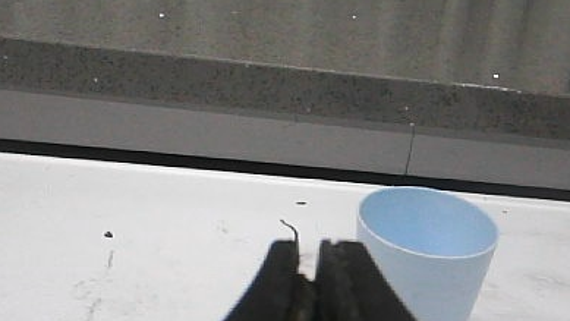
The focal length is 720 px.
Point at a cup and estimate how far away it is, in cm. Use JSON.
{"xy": [430, 241], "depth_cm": 42.1}
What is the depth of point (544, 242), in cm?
54.7
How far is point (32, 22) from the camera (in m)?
0.590
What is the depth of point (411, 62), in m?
0.613
